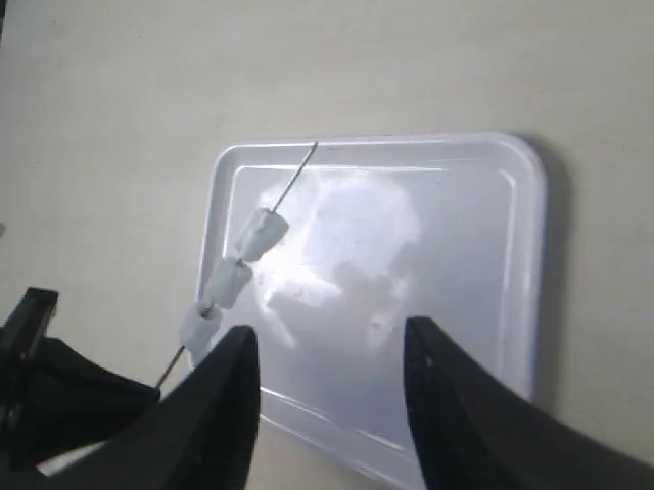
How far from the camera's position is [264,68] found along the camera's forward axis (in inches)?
16.08

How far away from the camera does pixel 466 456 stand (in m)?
0.074

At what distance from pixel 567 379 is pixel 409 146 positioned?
0.150 m

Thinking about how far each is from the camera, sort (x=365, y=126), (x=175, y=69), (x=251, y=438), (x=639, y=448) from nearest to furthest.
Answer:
1. (x=251, y=438)
2. (x=639, y=448)
3. (x=365, y=126)
4. (x=175, y=69)

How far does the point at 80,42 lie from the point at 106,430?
1.843 ft

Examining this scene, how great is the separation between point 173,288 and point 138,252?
0.070 metres

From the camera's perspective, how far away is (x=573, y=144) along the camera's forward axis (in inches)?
9.90

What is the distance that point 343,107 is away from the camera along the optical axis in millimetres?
351

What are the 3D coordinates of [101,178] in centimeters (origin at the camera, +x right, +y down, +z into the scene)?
(-24.8, -5.0, 56.1)

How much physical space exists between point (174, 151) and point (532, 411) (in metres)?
0.446

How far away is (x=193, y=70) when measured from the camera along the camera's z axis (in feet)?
1.550

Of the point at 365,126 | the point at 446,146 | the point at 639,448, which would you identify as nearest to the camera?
the point at 639,448

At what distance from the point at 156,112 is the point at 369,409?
0.357m

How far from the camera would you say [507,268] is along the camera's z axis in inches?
10.38

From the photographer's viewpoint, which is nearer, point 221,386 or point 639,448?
point 221,386

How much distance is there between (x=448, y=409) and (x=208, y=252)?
1.149 ft

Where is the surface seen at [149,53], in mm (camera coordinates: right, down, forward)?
(-183, -177, 528)

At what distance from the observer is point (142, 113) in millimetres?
523

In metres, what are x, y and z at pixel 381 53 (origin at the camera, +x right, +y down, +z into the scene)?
(0.037, -0.113, 0.336)

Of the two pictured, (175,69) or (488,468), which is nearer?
(488,468)

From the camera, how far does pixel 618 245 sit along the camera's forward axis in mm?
233

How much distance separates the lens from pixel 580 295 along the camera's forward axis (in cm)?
24.0

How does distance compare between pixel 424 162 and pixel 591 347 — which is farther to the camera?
pixel 424 162
